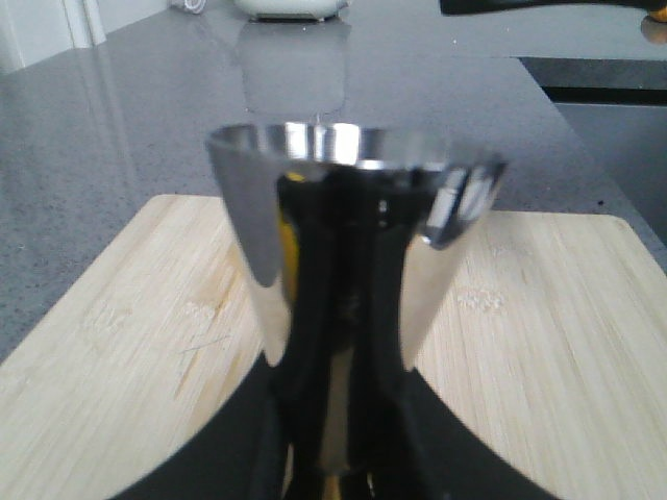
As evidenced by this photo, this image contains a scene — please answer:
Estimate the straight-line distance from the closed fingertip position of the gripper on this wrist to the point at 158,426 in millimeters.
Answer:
87

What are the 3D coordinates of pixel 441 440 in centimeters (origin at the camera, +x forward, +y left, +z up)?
(7.1, -1.5, -2.9)

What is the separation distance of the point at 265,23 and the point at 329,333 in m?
0.92

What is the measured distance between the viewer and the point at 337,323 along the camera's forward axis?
66mm

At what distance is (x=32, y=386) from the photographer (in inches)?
7.35

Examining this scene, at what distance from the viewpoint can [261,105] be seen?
52.2 cm

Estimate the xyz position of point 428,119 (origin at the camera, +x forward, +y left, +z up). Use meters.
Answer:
(0.487, -0.090, 0.104)

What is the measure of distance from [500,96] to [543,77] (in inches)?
7.81

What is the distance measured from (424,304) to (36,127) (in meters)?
0.42

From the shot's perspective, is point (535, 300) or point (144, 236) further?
point (144, 236)

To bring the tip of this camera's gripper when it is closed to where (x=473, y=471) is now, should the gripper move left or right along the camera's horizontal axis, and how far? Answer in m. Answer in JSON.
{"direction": "right", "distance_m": 0.018}

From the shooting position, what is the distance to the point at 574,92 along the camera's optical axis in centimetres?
70.9

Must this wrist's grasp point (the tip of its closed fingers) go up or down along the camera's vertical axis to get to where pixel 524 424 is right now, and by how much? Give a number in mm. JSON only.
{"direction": "down", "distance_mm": 32}

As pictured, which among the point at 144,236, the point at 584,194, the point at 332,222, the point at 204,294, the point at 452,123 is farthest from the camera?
the point at 452,123

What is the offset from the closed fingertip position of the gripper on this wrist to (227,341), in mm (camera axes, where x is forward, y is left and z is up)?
(91, 42, -12)

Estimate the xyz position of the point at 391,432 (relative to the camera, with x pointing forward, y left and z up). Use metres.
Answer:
(0.075, -0.008, -0.030)

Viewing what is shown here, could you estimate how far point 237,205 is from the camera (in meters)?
0.09

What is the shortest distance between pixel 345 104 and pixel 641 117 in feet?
1.50

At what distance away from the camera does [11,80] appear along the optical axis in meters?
0.60

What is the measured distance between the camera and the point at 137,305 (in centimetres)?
22.6

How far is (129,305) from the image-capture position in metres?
0.23

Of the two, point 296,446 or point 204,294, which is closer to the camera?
point 296,446

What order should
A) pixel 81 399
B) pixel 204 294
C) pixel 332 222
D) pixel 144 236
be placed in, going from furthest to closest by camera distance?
pixel 144 236, pixel 204 294, pixel 81 399, pixel 332 222

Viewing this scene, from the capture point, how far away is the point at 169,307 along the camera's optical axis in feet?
0.74

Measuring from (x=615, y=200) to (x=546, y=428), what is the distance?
0.23 meters

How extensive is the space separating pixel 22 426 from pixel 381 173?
0.542 feet

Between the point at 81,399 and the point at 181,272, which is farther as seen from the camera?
the point at 181,272
